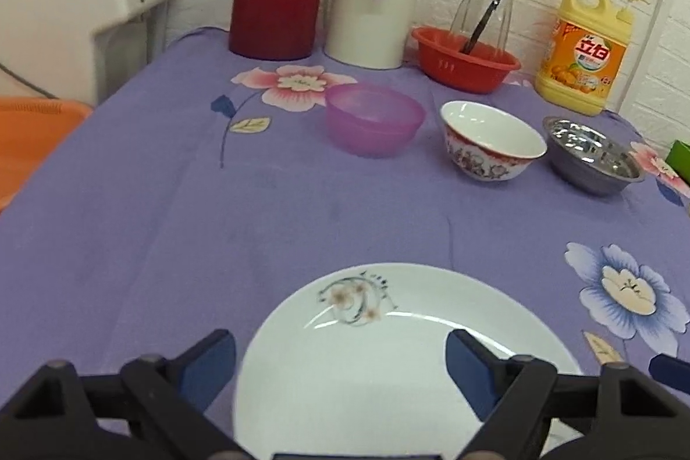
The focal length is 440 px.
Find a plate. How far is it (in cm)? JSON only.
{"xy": [343, 371], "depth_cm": 20.9}
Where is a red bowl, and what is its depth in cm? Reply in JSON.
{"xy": [479, 71], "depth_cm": 60.4}
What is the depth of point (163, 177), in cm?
32.7
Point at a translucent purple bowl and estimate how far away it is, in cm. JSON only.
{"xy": [375, 134], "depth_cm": 38.6}
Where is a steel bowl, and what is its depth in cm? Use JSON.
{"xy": [592, 150], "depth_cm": 49.5}
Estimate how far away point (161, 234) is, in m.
0.279
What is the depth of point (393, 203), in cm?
36.2
